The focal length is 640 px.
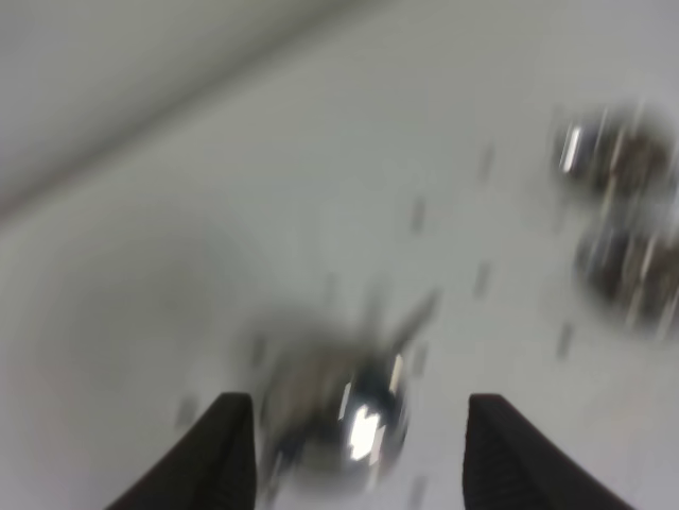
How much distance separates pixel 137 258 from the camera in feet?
1.69

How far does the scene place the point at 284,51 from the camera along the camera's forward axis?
61.2cm

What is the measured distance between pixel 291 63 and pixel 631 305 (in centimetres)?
36.4

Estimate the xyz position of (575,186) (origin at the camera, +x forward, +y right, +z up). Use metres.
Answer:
(0.548, 0.195, 0.061)

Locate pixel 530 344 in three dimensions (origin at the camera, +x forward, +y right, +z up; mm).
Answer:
(487, 140, -65)

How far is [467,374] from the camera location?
0.48 m

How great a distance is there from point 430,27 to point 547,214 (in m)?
0.22

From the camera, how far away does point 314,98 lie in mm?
587

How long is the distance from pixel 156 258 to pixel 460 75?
0.32 meters

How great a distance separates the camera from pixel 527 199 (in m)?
0.54

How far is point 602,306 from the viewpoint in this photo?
1.644 feet

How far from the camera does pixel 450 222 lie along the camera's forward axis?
1.746ft

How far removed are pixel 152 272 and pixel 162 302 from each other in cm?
2.8

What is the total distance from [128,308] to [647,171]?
0.44 meters

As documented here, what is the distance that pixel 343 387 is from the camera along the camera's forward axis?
18.55 inches

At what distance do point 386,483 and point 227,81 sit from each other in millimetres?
377

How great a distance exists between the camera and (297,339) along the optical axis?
48.7cm

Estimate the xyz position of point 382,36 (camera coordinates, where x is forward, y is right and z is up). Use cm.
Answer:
(62.0, 3.6, 21.3)
